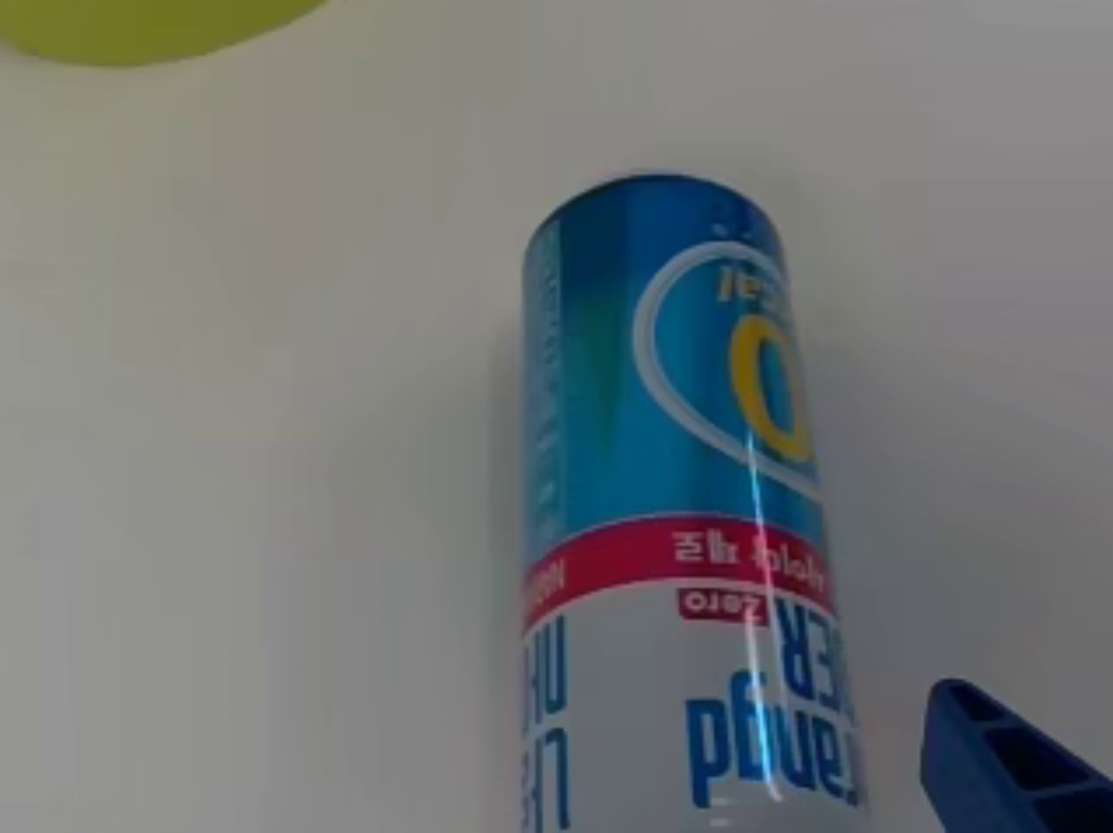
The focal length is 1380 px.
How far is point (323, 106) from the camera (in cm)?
37.3
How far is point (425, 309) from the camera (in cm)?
31.9
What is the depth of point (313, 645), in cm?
26.9
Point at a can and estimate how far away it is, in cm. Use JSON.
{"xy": [684, 698], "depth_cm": 19.9}
